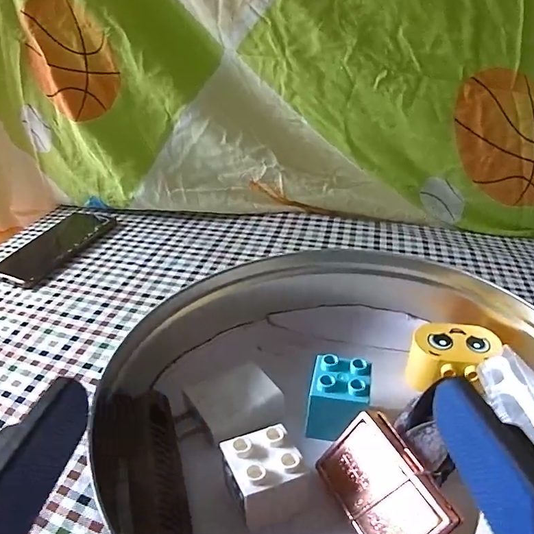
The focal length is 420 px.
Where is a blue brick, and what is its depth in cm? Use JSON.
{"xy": [337, 395], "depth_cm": 20.5}
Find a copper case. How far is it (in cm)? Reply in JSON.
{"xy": [385, 491], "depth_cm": 15.7}
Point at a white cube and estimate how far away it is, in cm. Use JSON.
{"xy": [234, 395], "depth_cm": 22.7}
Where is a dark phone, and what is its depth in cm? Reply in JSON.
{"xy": [53, 248], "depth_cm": 42.7}
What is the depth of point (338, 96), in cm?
41.7
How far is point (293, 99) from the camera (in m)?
0.432
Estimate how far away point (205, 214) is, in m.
0.520
